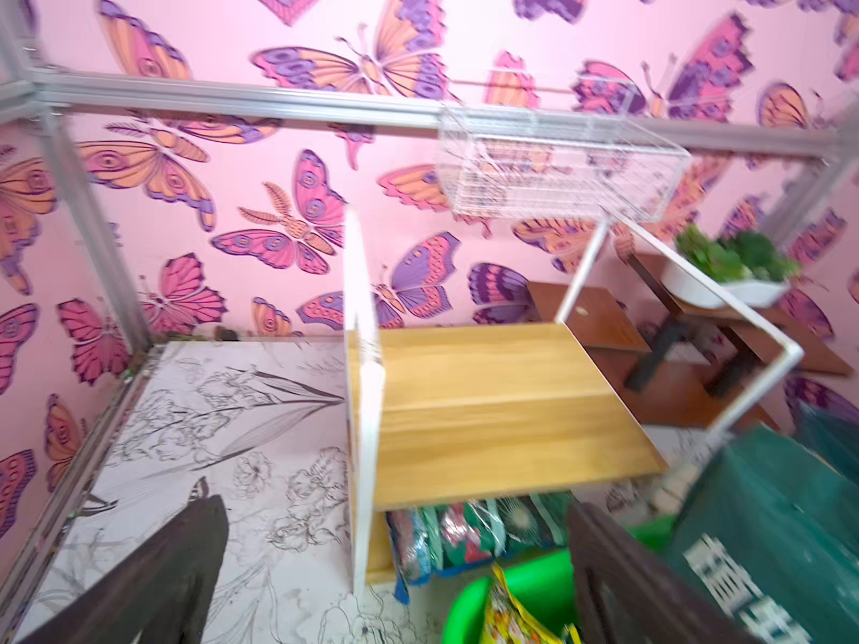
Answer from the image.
Find the left/right offset of the bag seen at (793, 548) relative to the tips of the gripper.
[A] right 22.5 centimetres
[B] left 22.5 centimetres
Answer: A
In the hand cam, gripper up or down to aim squarely at the bag seen at (793, 548)?
[A] down
[B] up
Answer: A
How far must you still advance to be level with the bag seen at (793, 548)?
[A] 3.0 centimetres
[B] 1.4 centimetres
[C] 13.7 centimetres
[D] 6.4 centimetres
Answer: D
